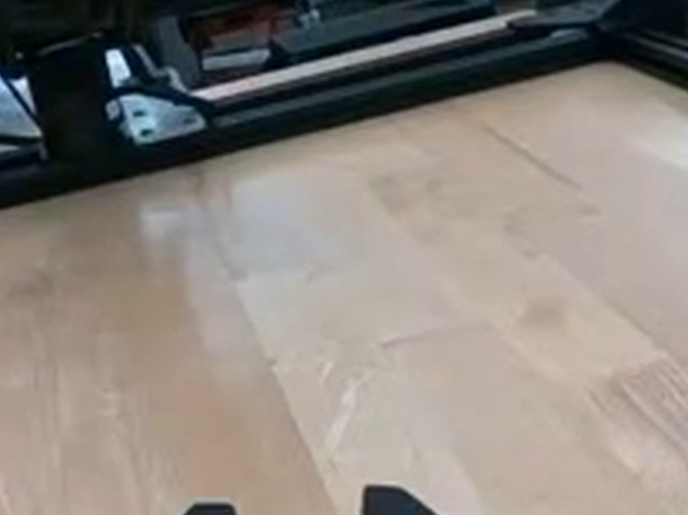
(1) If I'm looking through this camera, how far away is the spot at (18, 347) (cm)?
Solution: Looking through the camera, the spot at (18, 347) is about 51.5 centimetres away.
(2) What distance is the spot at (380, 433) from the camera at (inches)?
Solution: The depth of the spot at (380, 433) is 15.9 inches.
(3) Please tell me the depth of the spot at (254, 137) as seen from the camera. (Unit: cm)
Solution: The estimated depth of the spot at (254, 137) from the camera is 74.4 centimetres.
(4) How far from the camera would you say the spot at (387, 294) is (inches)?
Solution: Seen from the camera, the spot at (387, 294) lies at a depth of 20.1 inches.
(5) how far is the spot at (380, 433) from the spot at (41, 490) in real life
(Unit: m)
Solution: Going straight from the spot at (41, 490) to the spot at (380, 433) covers 0.130 metres.
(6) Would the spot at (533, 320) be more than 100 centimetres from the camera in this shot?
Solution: No.
